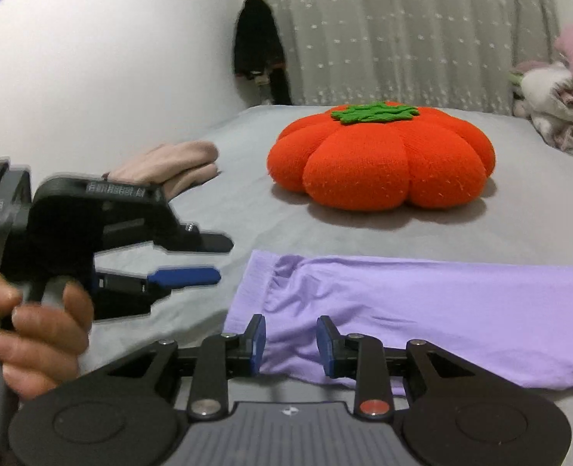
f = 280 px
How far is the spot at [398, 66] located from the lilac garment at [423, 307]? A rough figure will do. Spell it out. two hundred eighteen centimetres
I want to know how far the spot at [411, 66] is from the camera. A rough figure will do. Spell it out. one hundred seventy-three centimetres
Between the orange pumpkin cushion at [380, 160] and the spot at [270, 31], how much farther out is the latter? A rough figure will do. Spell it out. one hundred sixty-three centimetres
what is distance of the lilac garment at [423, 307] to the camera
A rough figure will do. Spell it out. twenty-one centimetres
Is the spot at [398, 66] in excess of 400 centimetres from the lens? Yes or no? no
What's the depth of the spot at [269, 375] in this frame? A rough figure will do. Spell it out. nineteen centimetres
